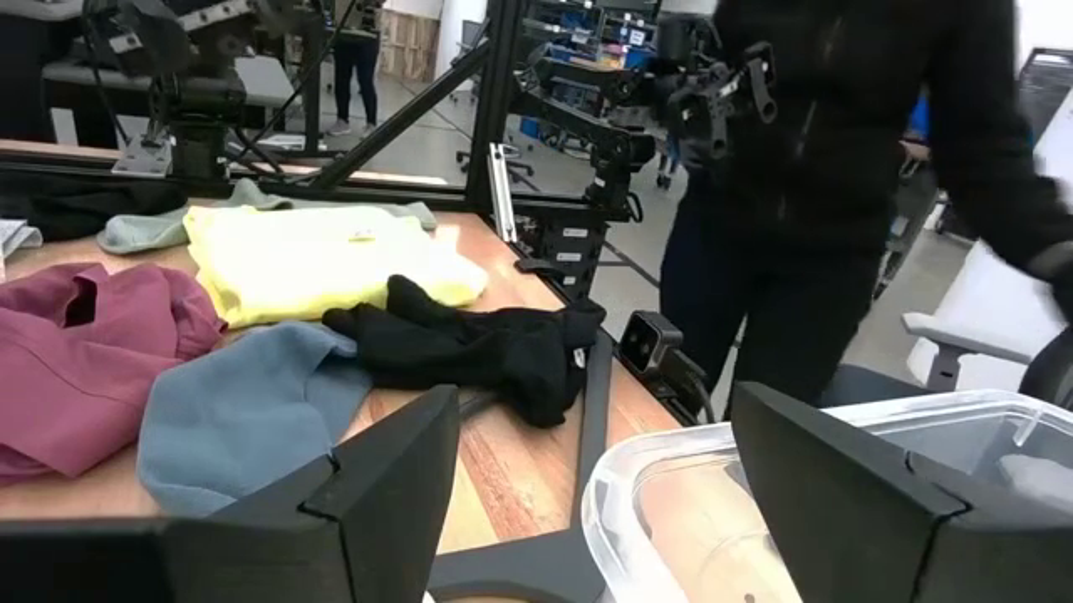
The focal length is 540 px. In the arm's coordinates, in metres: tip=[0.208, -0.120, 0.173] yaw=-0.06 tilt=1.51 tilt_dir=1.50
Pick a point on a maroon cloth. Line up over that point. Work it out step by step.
Maroon cloth: pixel (98, 329)
Going straight down, the gripper lands: below the image
Offset right in the image ≈ -0.256 m
Offset up in the image ≈ 0.195 m
Image right, in the arm's axes = (cos(yaw), sin(yaw)) = (cos(-0.06), sin(-0.06)) = (0.998, -0.060)
Image up, in the arm's axes = (-sin(yaw), cos(yaw)) = (0.060, 0.998)
Move = offset right × image right + offset up × image up = -0.256 × (0.998, -0.060) + 0.195 × (0.060, 0.998) = (-0.244, 0.210) m
Target = tip + move = (0.208, -0.120) + (-0.244, 0.210) = (-0.036, 0.090) m
Distance to move = √((-0.244)² + 0.210²) = 0.322 m
Already lined up (within 0.02 m)? 0.322 ≥ 0.02, so no
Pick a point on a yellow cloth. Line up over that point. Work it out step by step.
Yellow cloth: pixel (295, 262)
Going straight down, the gripper lands: below the image
Offset right in the image ≈ -0.208 m
Offset up in the image ≈ 0.364 m
Image right, in the arm's axes = (cos(yaw), sin(yaw)) = (cos(-0.06), sin(-0.06)) = (0.998, -0.060)
Image up, in the arm's axes = (-sin(yaw), cos(yaw)) = (0.060, 0.998)
Move = offset right × image right + offset up × image up = -0.208 × (0.998, -0.060) + 0.364 × (0.060, 0.998) = (-0.186, 0.376) m
Target = tip + move = (0.208, -0.120) + (-0.186, 0.376) = (0.022, 0.256) m
Distance to move = √((-0.186)² + 0.376²) = 0.419 m
Already lined up (within 0.02 m)? 0.419 ≥ 0.02, so no
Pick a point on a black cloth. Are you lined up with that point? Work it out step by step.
Black cloth: pixel (430, 344)
Going straight down, the gripper lands: below the image
Offset right in the image ≈ -0.067 m
Offset up in the image ≈ 0.260 m
Image right, in the arm's axes = (cos(yaw), sin(yaw)) = (cos(-0.06), sin(-0.06)) = (0.998, -0.060)
Image up, in the arm's axes = (-sin(yaw), cos(yaw)) = (0.060, 0.998)
Move = offset right × image right + offset up × image up = -0.067 × (0.998, -0.060) + 0.260 × (0.060, 0.998) = (-0.051, 0.264) m
Target = tip + move = (0.208, -0.120) + (-0.051, 0.264) = (0.157, 0.144) m
Distance to move = √((-0.051)² + 0.264²) = 0.269 m
Lined up (within 0.02 m)? 0.269 ≥ 0.02, so no
